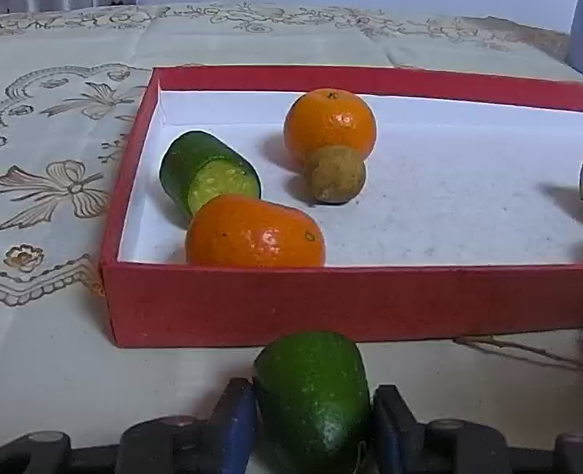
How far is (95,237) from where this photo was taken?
23.9 cm

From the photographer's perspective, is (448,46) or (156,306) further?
(448,46)

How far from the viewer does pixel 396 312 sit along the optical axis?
188 mm

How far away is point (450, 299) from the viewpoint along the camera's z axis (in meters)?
0.19

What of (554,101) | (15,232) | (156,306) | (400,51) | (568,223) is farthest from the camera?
(400,51)

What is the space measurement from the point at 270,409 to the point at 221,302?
0.04 metres

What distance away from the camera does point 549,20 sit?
1044 millimetres

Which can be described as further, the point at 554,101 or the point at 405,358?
the point at 554,101

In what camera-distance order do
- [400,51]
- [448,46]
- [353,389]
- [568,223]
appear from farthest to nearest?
1. [448,46]
2. [400,51]
3. [568,223]
4. [353,389]

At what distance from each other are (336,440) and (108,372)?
0.08 meters

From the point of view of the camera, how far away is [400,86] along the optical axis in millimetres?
343

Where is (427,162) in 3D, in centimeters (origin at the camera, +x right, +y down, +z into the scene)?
(7.1, -3.9, 30.9)

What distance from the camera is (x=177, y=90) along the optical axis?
0.33 meters

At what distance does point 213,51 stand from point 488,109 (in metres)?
0.23

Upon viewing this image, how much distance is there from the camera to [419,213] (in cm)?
26.7

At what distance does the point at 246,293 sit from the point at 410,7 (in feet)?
3.56

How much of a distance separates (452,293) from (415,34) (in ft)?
1.49

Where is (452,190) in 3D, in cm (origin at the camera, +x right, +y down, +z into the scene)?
(7.8, -2.3, 28.7)

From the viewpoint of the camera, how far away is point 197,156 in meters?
0.24

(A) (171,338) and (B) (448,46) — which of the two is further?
(B) (448,46)

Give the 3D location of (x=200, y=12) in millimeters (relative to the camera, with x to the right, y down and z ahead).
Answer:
(-94, -229, 581)

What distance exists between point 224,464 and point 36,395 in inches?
3.65

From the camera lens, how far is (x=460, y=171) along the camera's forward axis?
30.5 centimetres
